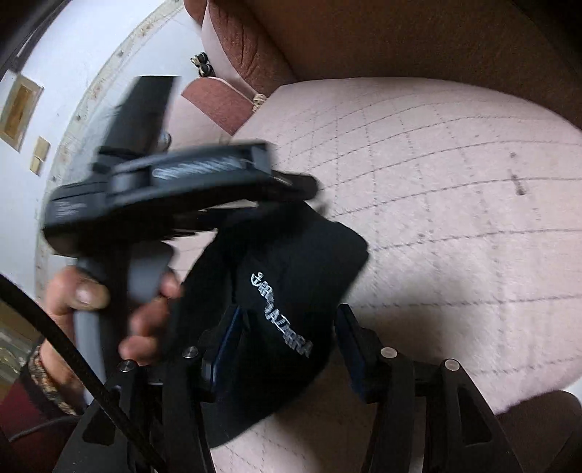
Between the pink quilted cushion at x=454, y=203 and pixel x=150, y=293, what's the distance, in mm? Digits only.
205
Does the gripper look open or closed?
The gripper looks open, with its dark fingers spread apart.
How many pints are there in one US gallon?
Eight pints
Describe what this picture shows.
A wide-angle view shows a black item with pale lettering against a pink quilted surface, with dark gripper parts in front and a person's hand at the left.
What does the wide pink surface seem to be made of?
It seems to be made of quilted fabric.
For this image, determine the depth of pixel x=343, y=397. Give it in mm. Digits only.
113
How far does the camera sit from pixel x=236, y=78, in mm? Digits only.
466
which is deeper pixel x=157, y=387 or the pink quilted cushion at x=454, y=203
pink quilted cushion at x=454, y=203
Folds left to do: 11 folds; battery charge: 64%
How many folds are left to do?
There are 11 folds left to do.
